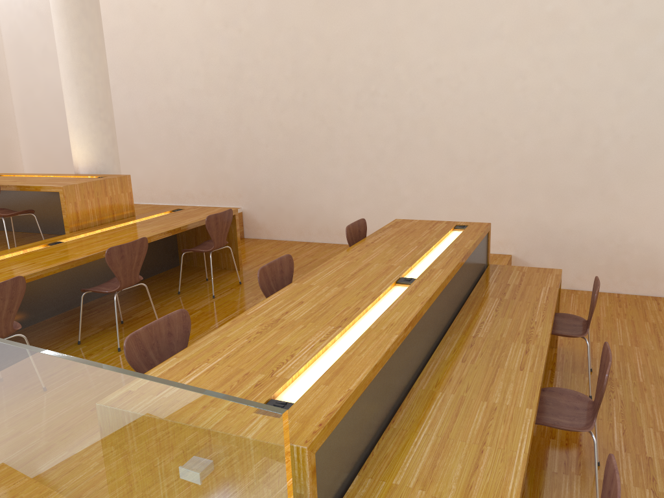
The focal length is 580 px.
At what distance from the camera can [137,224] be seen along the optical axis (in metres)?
4.92

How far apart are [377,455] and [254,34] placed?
17.7ft

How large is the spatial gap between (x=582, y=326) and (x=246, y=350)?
247 cm

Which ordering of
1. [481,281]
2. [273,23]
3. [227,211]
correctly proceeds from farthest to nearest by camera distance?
[273,23], [227,211], [481,281]

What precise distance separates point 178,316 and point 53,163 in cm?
665

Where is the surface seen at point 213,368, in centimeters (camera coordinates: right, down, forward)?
(-43, 43, 209)

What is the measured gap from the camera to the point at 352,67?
19.7 feet

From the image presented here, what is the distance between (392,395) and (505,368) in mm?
667

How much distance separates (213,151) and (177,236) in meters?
1.54

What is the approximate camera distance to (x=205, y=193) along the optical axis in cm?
713

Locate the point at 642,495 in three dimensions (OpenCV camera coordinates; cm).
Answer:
(145, 115, 269)

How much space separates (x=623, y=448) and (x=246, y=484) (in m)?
2.37

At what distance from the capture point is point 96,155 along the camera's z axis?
549 centimetres

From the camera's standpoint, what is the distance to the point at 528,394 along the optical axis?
2440 mm

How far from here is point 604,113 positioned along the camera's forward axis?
5.16 metres

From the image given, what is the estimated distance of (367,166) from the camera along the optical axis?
6.19 metres

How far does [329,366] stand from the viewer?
6.95 ft

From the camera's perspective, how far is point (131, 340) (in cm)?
219

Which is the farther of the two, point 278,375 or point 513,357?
point 513,357

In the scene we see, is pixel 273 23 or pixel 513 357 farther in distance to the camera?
pixel 273 23

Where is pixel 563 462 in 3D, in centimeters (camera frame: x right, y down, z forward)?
(119, 110, 296)

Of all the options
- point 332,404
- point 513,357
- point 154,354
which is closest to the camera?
point 332,404

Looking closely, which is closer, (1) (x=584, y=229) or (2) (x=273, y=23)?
(1) (x=584, y=229)
